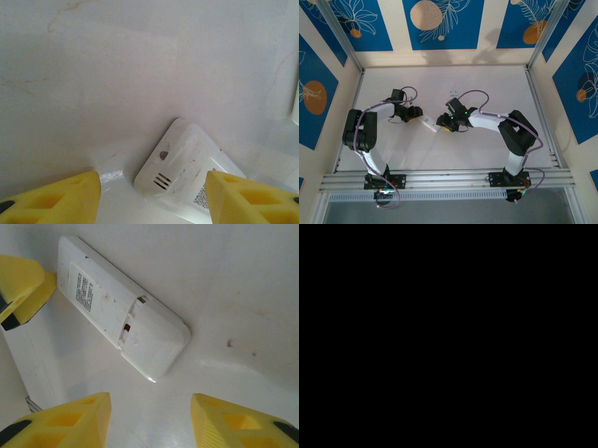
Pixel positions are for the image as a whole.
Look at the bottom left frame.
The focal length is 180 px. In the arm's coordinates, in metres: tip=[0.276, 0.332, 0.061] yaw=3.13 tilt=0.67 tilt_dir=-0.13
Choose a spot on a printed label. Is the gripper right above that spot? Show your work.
Printed label: pixel (84, 289)
Spot straight below the gripper: (191, 366)
Error right in the picture ~ -0.089 m
Error up in the picture ~ 0.045 m
Picture right, in the arm's axes = (cos(yaw), sin(yaw)) = (cos(3.13), sin(3.13)) = (-1.000, 0.012)
Picture up, in the arm's axes = (-sin(yaw), cos(yaw)) = (-0.012, -1.000)
Move = error right * picture right + error up * picture up = -0.089 * (-1.000, 0.012) + 0.045 * (-0.012, -1.000) = (0.088, -0.046) m
Goal = tip + move = (0.276, 0.332) + (0.088, -0.046) = (0.364, 0.286) m
Distance to move = sqrt(0.088**2 + (-0.046)**2) = 0.099 m
Lined up (within 0.02 m)? 0.099 >= 0.02, so no
